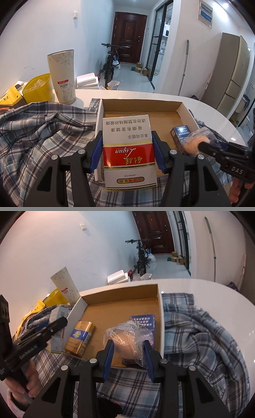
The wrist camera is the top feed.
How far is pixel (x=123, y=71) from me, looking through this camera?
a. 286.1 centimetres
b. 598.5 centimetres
a.
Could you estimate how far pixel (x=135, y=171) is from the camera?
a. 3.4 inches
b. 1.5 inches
a.
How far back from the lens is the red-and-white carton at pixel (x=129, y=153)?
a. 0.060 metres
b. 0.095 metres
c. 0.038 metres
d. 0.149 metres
b.
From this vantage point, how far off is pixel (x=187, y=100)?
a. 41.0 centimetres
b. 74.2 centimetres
a.
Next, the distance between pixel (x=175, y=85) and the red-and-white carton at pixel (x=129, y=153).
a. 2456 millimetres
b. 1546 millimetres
b.
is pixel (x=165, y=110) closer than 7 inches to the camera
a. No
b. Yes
a.
